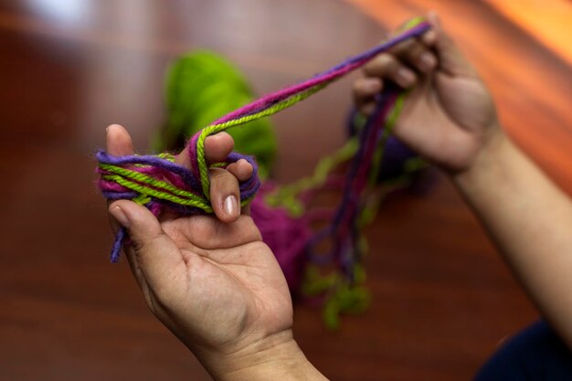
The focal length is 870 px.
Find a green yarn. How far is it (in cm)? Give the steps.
Position in the image: (210, 101)
Edges: (167, 71), (274, 156)
Size in pixels = √((274 − 167)² + (156 − 71)²) = 137 px
True size ≈ 11.0 cm
Distance = focal length × true size / size in pixels = 870 × 11.0 / 137 = 69.9 cm
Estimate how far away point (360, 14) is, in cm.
90.0
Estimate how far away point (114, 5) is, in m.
0.852
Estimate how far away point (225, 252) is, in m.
0.415
